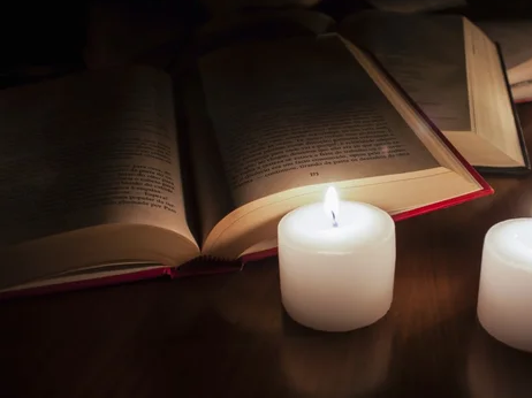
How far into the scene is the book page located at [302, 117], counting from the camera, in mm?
The camera is 482 mm from the book page located at [302, 117].
